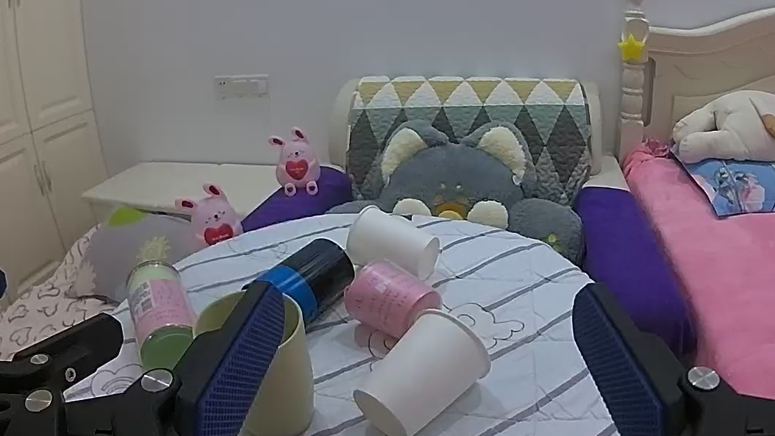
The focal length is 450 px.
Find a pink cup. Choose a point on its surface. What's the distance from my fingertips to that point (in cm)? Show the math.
Where the fingertips would meet: pixel (430, 295), depth ≈ 12.9 cm
Pink cup: pixel (392, 298), depth ≈ 38.4 cm
Forward = object depth - fingertip depth = 38.4 - 12.9 = 25.5 cm
Right of the fingertips ≈ -3.1 cm
Down from the fingertips ≈ 7.4 cm
Straight-line distance = sqrt(forward^2 + right^2 + down^2) = sqrt(25.5^2 + (-3.1)^2 + 7.4^2) = 26.7 cm
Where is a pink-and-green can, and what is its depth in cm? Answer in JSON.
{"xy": [160, 309], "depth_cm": 33.7}
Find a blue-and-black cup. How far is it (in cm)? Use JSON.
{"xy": [309, 279], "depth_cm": 41.3}
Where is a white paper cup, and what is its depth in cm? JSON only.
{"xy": [423, 373], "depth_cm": 29.2}
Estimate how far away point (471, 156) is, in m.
1.08
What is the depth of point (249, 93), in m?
1.50
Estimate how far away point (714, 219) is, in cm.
84.4
